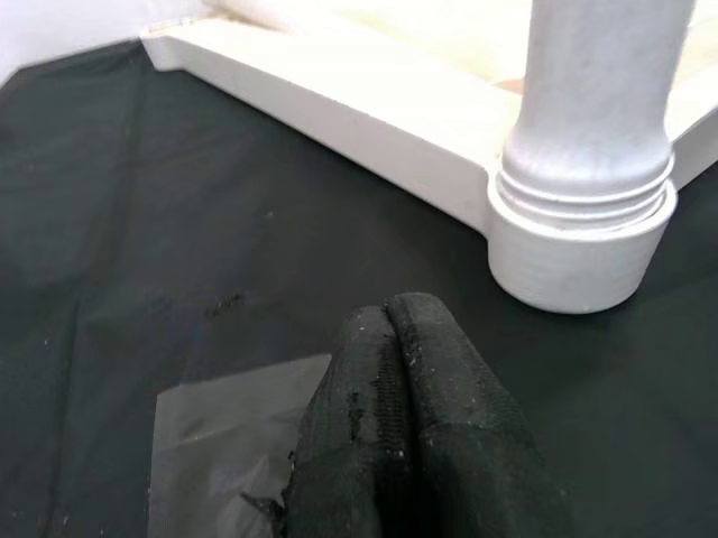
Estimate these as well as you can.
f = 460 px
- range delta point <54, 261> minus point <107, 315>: 39 millimetres
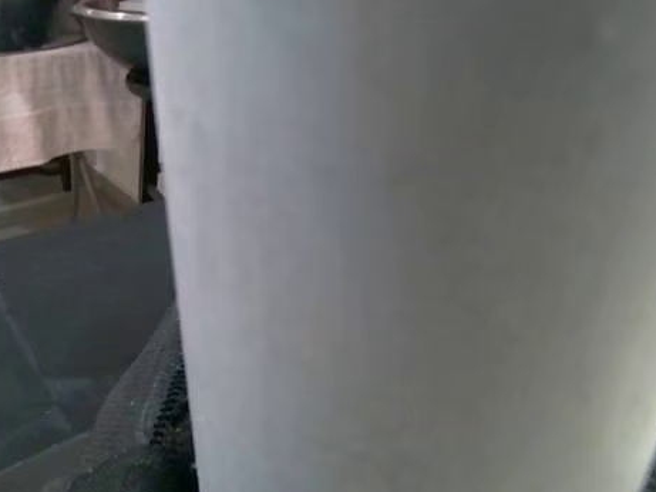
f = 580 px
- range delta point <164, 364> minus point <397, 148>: 24 millimetres
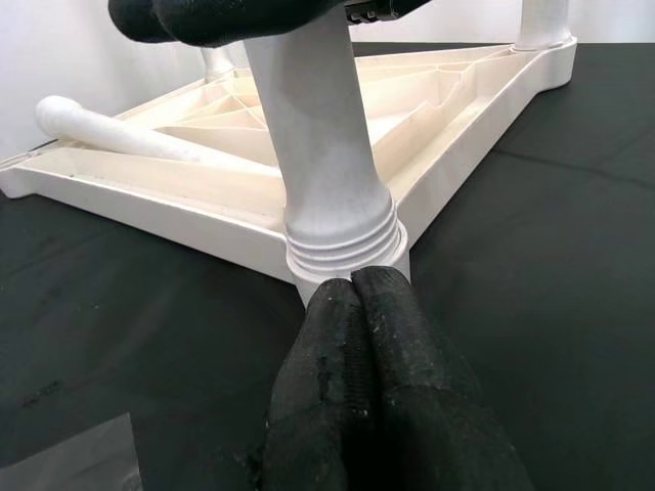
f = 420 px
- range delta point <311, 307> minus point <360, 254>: -45 millimetres
